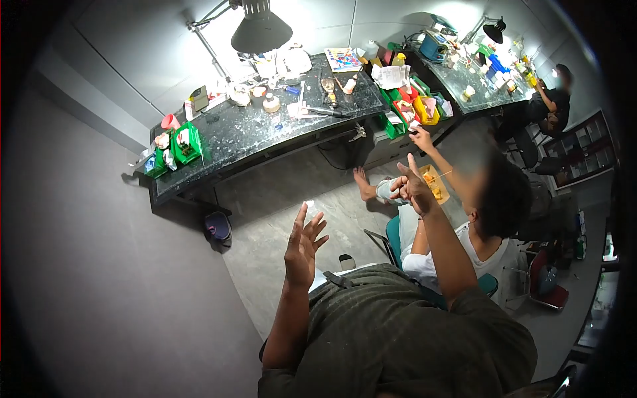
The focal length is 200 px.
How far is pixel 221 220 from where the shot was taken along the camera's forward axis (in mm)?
1197

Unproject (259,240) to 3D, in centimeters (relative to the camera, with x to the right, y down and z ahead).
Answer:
(-39.9, 21.7, 141.8)

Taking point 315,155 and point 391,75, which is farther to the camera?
point 315,155

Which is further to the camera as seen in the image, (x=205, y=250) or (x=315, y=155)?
(x=315, y=155)

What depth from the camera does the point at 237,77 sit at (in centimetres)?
81.6

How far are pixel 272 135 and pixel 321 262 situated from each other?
99.3 centimetres

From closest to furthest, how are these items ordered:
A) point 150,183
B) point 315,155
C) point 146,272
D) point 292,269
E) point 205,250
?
point 292,269 → point 146,272 → point 150,183 → point 205,250 → point 315,155

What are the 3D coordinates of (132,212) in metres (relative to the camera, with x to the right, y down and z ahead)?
(-0.803, 0.009, 0.628)

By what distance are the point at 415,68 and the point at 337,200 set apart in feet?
5.50

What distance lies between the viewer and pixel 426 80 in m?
1.64

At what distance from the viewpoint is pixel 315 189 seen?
151.0 cm

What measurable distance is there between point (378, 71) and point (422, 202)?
2.689ft

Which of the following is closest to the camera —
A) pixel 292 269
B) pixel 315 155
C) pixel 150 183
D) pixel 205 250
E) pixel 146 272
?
pixel 292 269

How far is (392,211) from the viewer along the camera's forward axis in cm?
149.0

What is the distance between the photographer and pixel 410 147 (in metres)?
1.25

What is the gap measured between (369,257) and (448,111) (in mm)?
1120

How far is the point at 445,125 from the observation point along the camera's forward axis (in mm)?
993

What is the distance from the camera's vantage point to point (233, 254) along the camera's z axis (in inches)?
55.32

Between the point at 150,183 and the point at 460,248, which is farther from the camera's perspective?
the point at 150,183

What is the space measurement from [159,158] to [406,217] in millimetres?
1226

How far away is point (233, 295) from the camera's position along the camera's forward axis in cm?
130.1

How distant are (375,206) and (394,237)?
483mm

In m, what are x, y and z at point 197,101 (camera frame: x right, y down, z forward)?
(-0.559, -0.513, 0.749)
